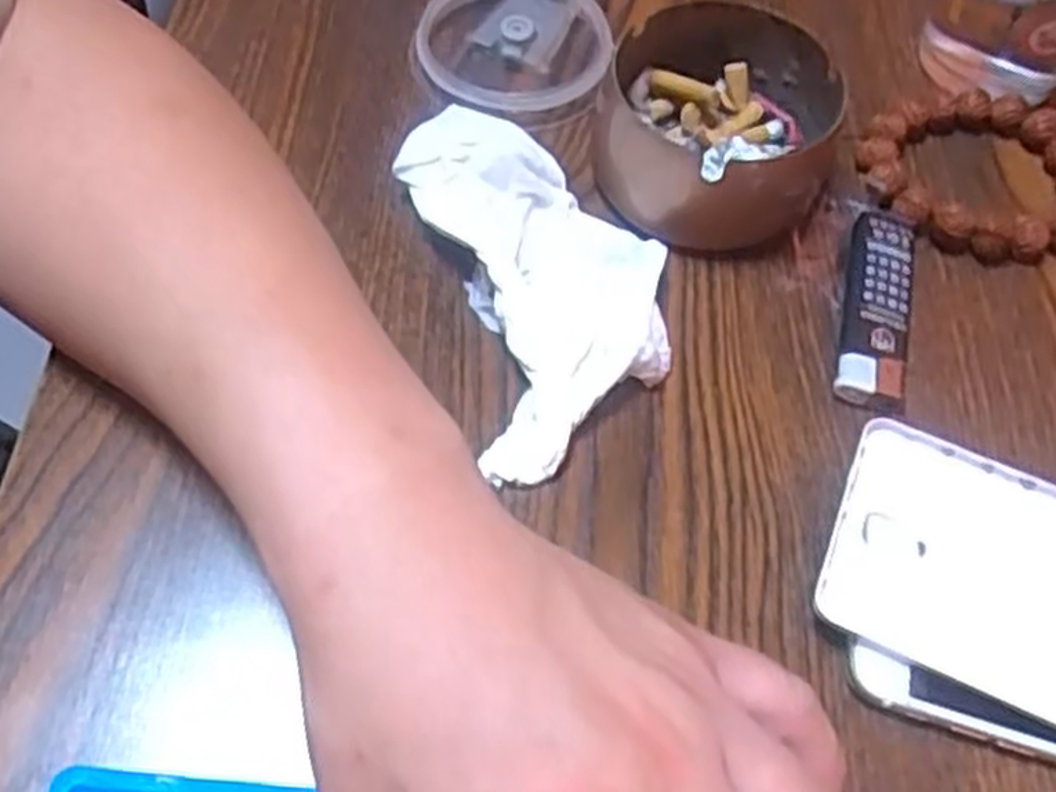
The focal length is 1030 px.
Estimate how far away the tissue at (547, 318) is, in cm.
36.0
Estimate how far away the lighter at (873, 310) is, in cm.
36.5
